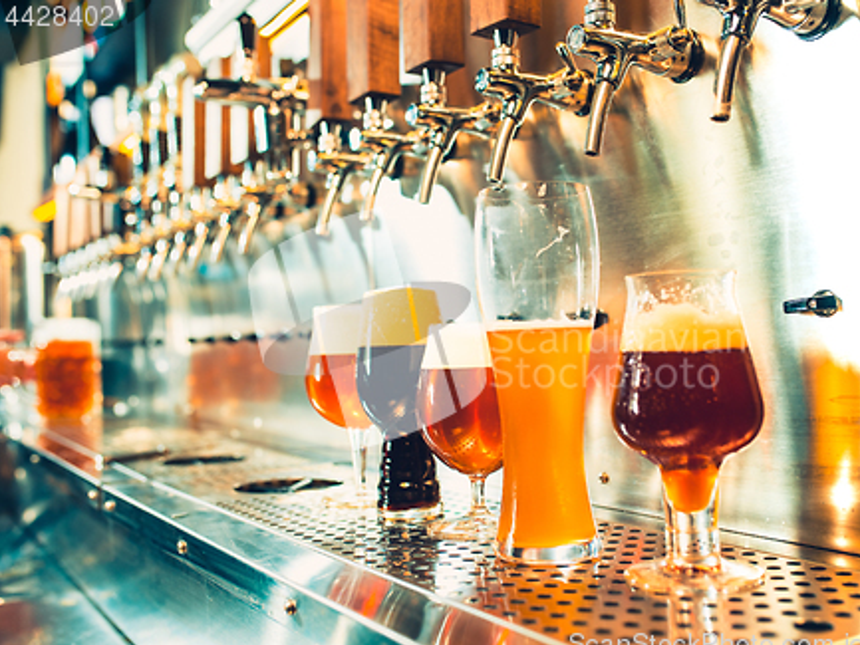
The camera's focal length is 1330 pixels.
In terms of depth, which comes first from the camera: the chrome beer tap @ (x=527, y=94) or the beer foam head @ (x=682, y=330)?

The beer foam head.

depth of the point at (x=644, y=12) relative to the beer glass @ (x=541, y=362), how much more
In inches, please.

7.8 inches.

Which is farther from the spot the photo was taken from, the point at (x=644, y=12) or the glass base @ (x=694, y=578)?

The point at (x=644, y=12).

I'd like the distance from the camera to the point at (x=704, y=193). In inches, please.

37.7 inches.

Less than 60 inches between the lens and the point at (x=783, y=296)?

Yes.

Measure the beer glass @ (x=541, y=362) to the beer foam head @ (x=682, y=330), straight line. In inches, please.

4.1 inches.

